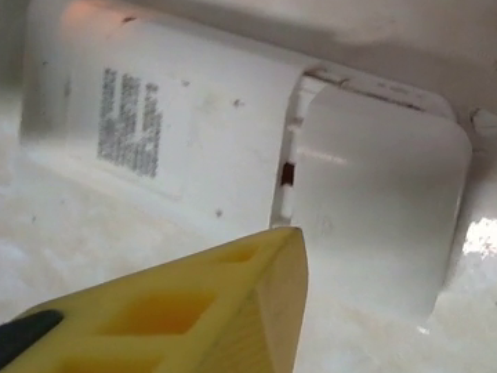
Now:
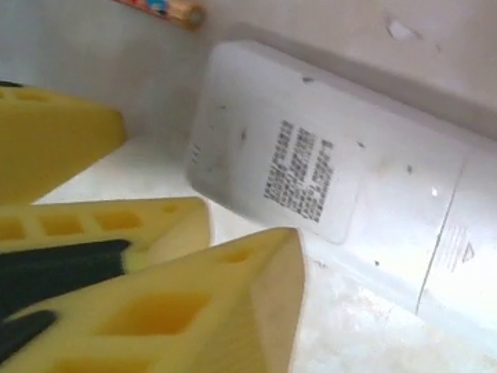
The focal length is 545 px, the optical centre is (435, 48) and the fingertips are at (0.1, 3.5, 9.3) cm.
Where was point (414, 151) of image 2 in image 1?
[243, 84]
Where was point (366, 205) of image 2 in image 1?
[199, 150]
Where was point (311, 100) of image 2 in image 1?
[132, 41]
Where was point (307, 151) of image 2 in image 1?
[133, 99]
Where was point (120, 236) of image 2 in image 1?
out of view
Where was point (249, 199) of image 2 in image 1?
[83, 163]
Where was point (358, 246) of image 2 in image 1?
[198, 197]
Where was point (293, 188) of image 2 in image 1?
[125, 143]
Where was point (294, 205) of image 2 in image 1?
[128, 162]
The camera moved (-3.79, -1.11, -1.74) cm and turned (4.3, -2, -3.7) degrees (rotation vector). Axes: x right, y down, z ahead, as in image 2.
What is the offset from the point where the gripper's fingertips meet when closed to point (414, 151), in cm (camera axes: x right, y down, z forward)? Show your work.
Match in image 1: (243, 84)
Lens distortion: small
Without the rotation = (243, 84) rotated by (-4.3, 2, 3.7) degrees = (260, 113)
Disparity in x = 260 - 414 = -154 px
Pixels from centre = 260 - 435 = -175 px
Depth = (focal length × move right - pixels from centre × move ahead) / disparity = (545 × (-3.79) - (-175) × (-1.74)) / (-154) = (-2065.55 - 304.5) / (-154) = -2370.05 / (-154) = 15.4 cm
Right of the camera = (x - centre x) × depth / focal length = (414 - 435) × 15.4 / 545 = -0.6 cm
Down from the camera = (y - centre y) × depth / focal length = (151 - 48) × 15.4 / 545 = 2.9 cm
Offset = (right, down, depth) - fingertips = (-0.6, 2.9, 15.4) - (0.1, 3.5, 9.3) = (-0.7, -0.6, 6.1) cm
If I closed now, would that point be between the fingertips? no
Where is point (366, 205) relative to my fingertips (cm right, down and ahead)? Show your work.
Match in image 1: (199, 150)
Lens distortion: small
Without the rotation = (199, 150) rotated by (-4.3, 2, 3.7) degrees = (210, 176)
Disparity in x = 210 - 366 = -156 px
Pixels from centre = 210 - 435 = -225 px
Depth = (focal length × move right - pixels from centre × move ahead) / disparity = (545 × (-3.79) - (-225) × (-1.74)) / (-156) = (-2065.55 - 391.5) / (-156) = -2457.05 / (-156) = 15.8 cm
Right of the camera = (x - centre x) × depth / focal length = (366 - 435) × 15.8 / 545 = -2.0 cm
Down from the camera = (y - centre y) × depth / focal length = (205 - 48) × 15.8 / 545 = 4.6 cm
Offset = (right, down, depth) - fingertips = (-2.0, 4.6, 15.8) - (0.1, 3.5, 9.3) = (-2.1, 1.1, 6.5) cm
If I closed now, would that point be between the fingertips? no
